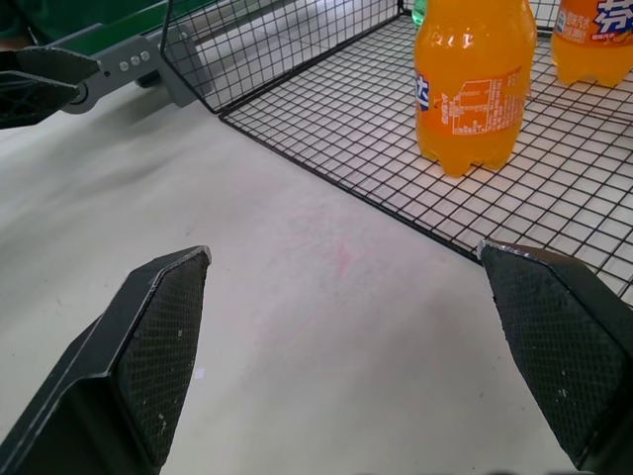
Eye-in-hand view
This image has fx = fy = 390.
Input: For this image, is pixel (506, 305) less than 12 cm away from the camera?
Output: yes
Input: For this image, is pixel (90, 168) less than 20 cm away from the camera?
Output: no
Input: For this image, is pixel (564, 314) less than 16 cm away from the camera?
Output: yes
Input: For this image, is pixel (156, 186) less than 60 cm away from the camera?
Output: yes
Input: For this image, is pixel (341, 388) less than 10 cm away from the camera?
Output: no
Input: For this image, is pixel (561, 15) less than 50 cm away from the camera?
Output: yes
